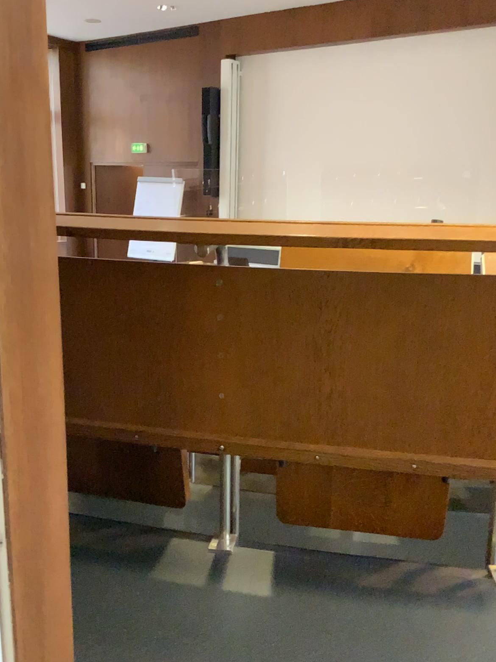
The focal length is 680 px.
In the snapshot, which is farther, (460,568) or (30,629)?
(460,568)

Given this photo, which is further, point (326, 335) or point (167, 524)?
point (167, 524)

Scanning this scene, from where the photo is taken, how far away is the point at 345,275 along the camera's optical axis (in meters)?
1.42

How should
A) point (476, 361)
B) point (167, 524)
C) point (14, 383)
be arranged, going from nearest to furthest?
point (14, 383), point (476, 361), point (167, 524)

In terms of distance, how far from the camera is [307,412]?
1523 mm

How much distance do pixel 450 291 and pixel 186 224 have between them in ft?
1.82

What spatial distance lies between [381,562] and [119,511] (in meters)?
0.81

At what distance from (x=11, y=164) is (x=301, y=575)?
1199 mm

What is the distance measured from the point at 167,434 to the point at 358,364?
0.49 metres

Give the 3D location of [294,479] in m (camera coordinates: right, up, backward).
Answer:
(0.12, -0.37, -1.68)

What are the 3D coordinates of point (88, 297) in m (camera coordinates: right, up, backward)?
(-0.37, 0.08, -1.57)

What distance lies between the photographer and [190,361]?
1.55 m

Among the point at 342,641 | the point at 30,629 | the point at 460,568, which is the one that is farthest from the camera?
the point at 460,568

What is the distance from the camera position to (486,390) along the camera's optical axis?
143 cm

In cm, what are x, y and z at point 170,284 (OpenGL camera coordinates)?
(-17, 10, -151)

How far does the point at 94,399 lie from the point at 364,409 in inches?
25.6

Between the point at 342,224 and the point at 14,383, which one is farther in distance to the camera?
the point at 342,224

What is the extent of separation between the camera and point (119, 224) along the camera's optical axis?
145 centimetres

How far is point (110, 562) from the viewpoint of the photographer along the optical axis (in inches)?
60.5

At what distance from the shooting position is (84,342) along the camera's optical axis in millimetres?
1607

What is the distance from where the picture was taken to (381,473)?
160 cm

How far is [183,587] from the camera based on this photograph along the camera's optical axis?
4.75 ft

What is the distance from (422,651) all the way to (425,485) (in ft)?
1.43
